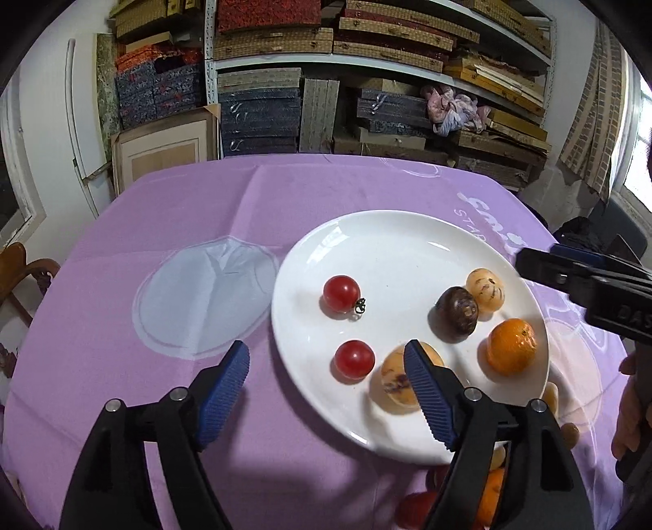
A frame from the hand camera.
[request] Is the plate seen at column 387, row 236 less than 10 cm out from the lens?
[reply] no
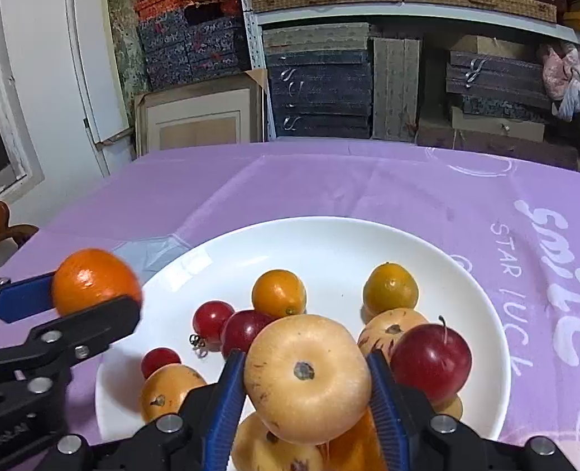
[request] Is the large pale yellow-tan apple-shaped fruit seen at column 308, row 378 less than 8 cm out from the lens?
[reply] no
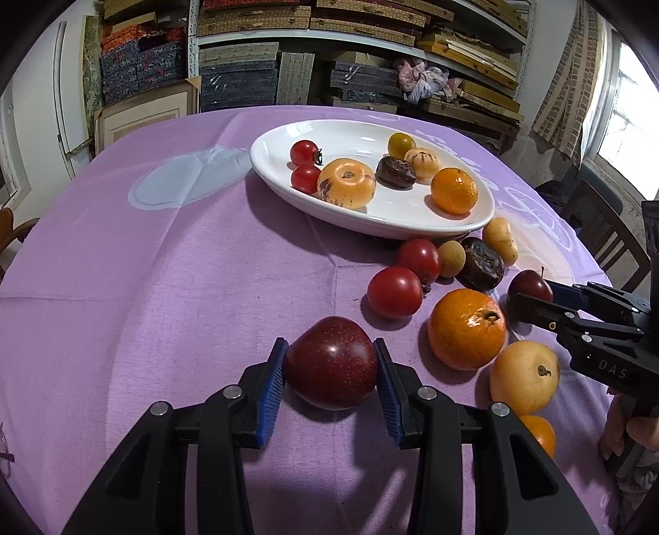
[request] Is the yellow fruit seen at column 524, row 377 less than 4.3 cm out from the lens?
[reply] no
